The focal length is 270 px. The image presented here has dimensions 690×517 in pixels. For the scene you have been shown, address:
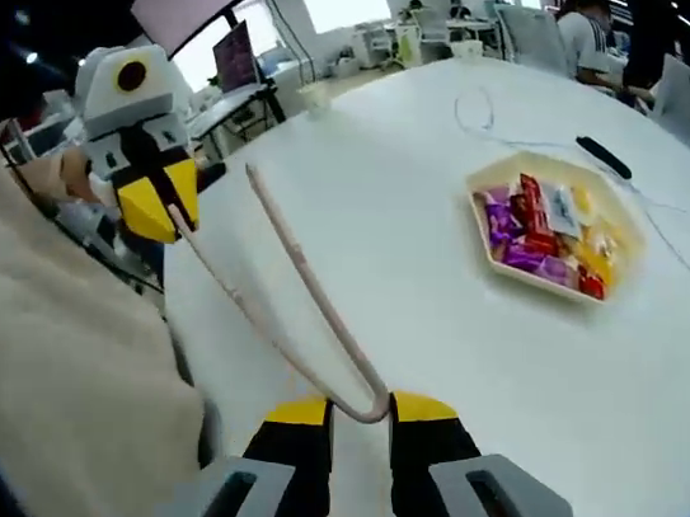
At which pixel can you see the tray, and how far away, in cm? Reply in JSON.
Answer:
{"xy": [500, 268], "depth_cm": 20.0}

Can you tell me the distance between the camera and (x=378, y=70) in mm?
3698

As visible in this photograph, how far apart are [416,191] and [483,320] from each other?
0.19 m

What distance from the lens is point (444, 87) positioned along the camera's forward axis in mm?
552

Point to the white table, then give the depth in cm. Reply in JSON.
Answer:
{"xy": [459, 374], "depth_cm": 18.4}

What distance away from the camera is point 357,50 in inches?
144.21

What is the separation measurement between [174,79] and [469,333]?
189.62 inches

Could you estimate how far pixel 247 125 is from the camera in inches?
110.95

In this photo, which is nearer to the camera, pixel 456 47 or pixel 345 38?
pixel 456 47

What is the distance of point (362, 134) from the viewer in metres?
0.47

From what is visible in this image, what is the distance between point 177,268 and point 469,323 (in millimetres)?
443

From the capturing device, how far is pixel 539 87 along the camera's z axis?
467 millimetres

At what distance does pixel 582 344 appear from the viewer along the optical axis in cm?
15.3

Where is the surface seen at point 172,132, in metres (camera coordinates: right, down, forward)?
(-0.128, -0.093, 0.152)

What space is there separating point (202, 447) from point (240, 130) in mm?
3271

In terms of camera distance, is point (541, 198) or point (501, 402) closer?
point (501, 402)

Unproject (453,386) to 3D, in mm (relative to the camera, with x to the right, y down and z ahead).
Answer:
(82, 99, 179)

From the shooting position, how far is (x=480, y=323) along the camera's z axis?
7.97 inches
